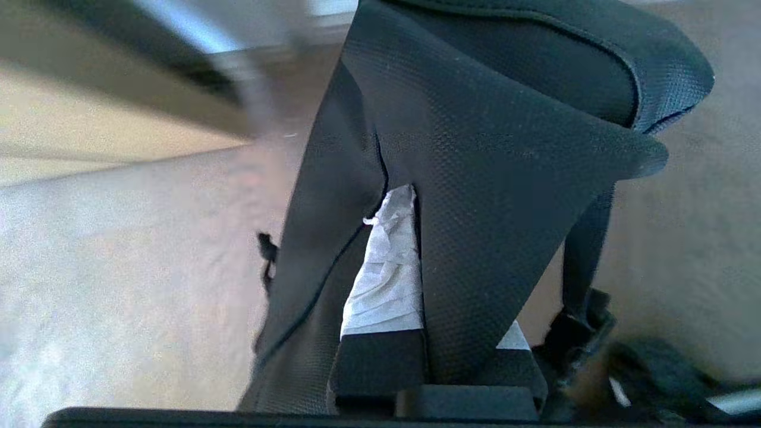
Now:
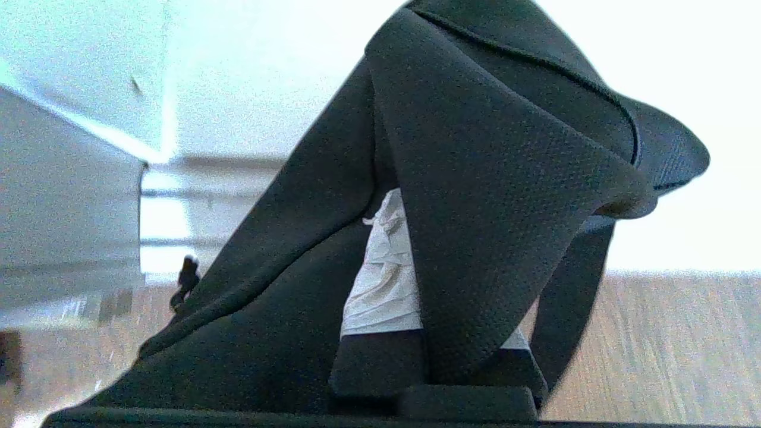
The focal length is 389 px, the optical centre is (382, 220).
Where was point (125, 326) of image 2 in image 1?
[288, 79]
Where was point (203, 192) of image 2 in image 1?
out of view
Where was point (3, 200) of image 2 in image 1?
out of view
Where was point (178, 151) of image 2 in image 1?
out of view
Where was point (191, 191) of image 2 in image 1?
out of view
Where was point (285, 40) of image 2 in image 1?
out of view
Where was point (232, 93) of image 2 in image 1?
out of view
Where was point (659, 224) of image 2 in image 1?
out of view
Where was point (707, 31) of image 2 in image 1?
out of view
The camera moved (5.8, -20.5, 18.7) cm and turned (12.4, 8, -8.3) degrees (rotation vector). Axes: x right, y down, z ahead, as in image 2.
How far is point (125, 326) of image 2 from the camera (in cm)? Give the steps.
Same point in image 1: (288, 79)
Lens distortion: small
With the camera's turn undone = (288, 79) rotated by (-12.4, -8, 8.3) degrees = (251, 149)
Disparity in y = 149 - 326 = -177 px
Pixels from centre = 149 - 220 = -71 px
Depth = (focal length * move down - pixels from centre * move ahead) / disparity = (389 * (-20.5) - (-71) * 18.7) / (-177) = (-7974.5 - (-1327.7)) / (-177) = -6646.8 / (-177) = 37.6 cm
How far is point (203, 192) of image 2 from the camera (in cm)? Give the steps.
Same point in image 1: out of view, so can't triangulate
Depth ~ 33.0 cm
